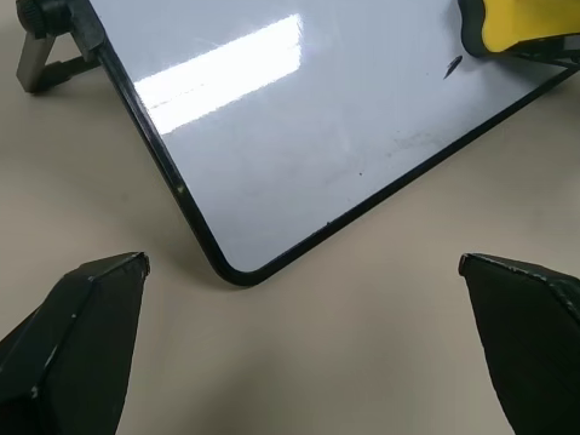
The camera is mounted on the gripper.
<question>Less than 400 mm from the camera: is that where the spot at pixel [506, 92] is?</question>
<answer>Yes.</answer>
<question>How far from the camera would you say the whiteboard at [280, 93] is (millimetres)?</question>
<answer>Maybe 166 mm.</answer>
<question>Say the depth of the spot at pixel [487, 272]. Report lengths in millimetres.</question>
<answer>96 mm, roughly.</answer>
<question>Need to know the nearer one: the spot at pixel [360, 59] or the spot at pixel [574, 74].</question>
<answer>That would be the spot at pixel [360, 59].</answer>
